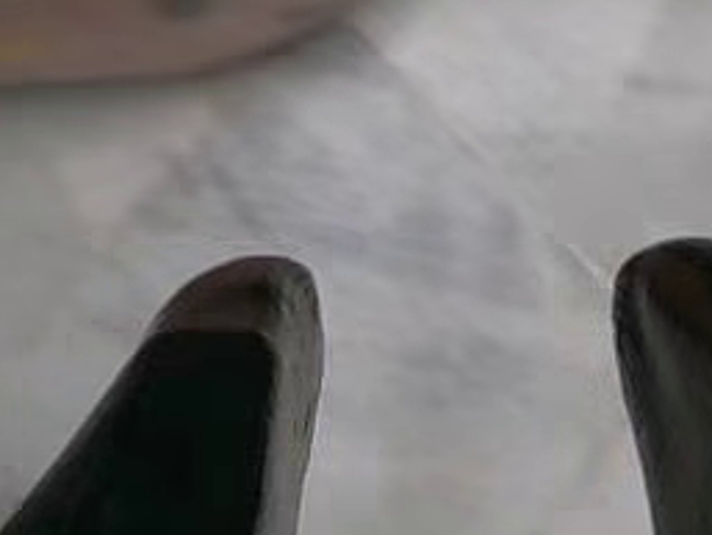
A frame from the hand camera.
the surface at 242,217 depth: 69.2 centimetres
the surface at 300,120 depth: 69.8 centimetres
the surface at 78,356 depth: 68.9 centimetres
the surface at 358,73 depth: 70.2 centimetres
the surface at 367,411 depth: 67.0 centimetres
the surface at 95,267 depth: 69.7 centimetres
